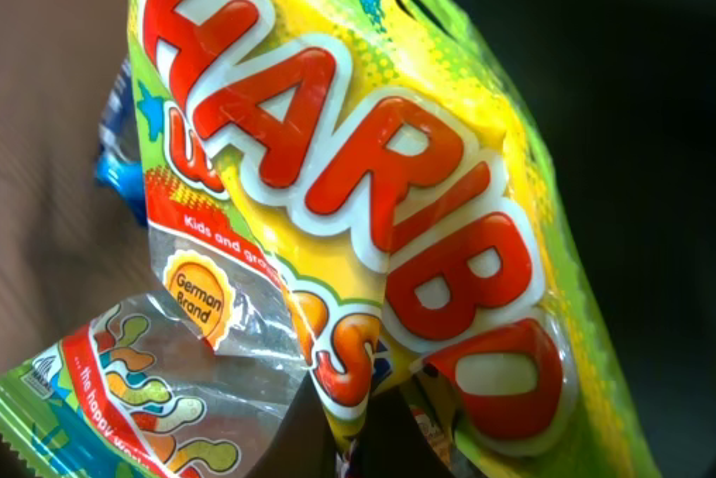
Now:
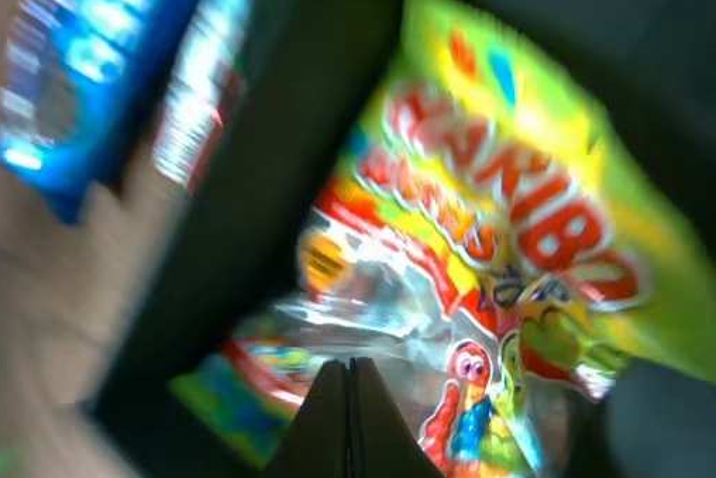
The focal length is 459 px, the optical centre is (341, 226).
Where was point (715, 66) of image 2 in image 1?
[623, 83]
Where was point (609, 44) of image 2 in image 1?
[551, 71]
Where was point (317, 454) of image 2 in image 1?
on the gripper
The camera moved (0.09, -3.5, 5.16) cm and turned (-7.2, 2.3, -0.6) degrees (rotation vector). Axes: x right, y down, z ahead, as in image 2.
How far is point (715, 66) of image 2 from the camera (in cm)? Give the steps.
Match in image 1: (623, 83)
Lens distortion: small
Without the rotation = (623, 83) rotated by (7.2, -2.3, 0.6) degrees = (613, 24)
Parallax in x = 613 - 715 = -102 px
Pixels from centre = 613 - 341 = 272 px
Depth = (focal length * move right - pixels from centre * move ahead) / parallax = (459 * 0.09 - 272 * 5.16) / (-102) = (41.31 - 1403.52) / (-102) = -1362.21 / (-102) = 13.4 cm
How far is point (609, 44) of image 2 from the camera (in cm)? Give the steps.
Match in image 1: (551, 71)
Lens distortion: small
Without the rotation = (551, 71) rotated by (7.2, -2.3, 0.6) degrees = (541, 9)
Parallax in x = 541 - 609 = -68 px
Pixels from centre = 541 - 341 = 200 px
Depth = (focal length * move right - pixels from centre * move ahead) / parallax = (459 * 0.09 - 200 * 5.16) / (-68) = (41.31 - 1032) / (-68) = -990.69 / (-68) = 14.6 cm
